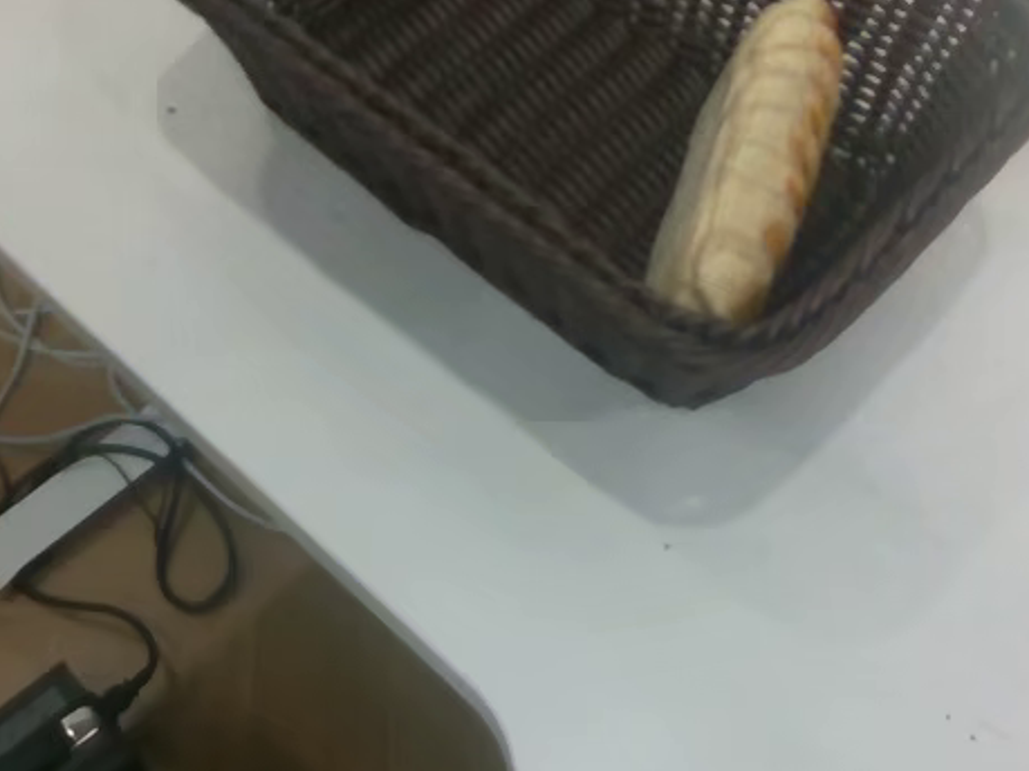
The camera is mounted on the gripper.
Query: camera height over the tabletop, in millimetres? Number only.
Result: 419
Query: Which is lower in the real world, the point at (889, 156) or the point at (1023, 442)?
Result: point at (1023, 442)
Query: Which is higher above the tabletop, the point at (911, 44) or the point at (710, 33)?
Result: point at (911, 44)
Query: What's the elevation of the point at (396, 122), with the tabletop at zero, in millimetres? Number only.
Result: 98
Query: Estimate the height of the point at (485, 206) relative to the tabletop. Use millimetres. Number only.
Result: 96
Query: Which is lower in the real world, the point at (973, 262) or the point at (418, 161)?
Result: point at (973, 262)
